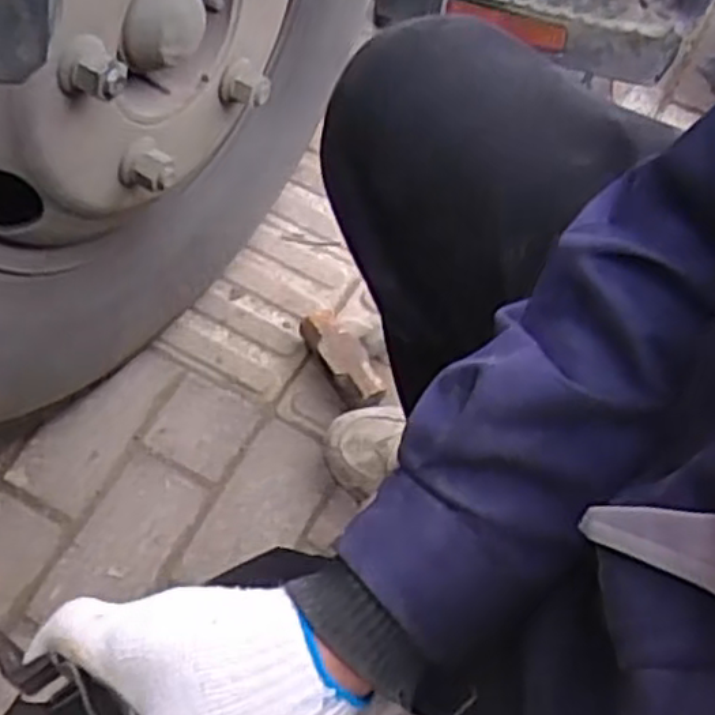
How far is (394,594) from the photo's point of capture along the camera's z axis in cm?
39.0

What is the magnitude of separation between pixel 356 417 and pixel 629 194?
1.747 ft

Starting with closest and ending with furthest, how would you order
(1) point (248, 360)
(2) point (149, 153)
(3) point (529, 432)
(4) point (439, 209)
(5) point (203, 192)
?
(3) point (529, 432), (4) point (439, 209), (2) point (149, 153), (5) point (203, 192), (1) point (248, 360)

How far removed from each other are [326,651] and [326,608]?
0.059 ft

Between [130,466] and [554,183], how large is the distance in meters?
0.589

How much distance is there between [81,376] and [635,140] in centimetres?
55.1

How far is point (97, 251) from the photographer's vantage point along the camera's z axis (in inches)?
30.88

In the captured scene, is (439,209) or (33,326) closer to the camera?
(439,209)

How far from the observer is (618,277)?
39.7cm

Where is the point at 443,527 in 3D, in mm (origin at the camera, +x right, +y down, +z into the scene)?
(37, 73, 396)

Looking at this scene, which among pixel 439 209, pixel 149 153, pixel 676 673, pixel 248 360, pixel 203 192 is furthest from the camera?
pixel 248 360

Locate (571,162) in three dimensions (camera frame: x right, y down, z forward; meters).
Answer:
(0.115, -0.104, 0.500)

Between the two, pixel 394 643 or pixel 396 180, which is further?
pixel 396 180

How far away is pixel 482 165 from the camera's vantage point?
507mm

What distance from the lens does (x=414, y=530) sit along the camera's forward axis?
15.74 inches

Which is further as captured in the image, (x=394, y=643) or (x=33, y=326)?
(x=33, y=326)

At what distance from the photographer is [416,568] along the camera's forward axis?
0.393m

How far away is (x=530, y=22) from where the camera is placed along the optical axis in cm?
101.8

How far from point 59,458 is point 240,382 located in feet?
0.649

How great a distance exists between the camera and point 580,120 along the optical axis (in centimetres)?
50.3

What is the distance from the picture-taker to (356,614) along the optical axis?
38.8cm

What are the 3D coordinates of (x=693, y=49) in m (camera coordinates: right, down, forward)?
(0.402, -0.366, 1.115)

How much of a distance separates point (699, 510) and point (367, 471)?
61.3 cm
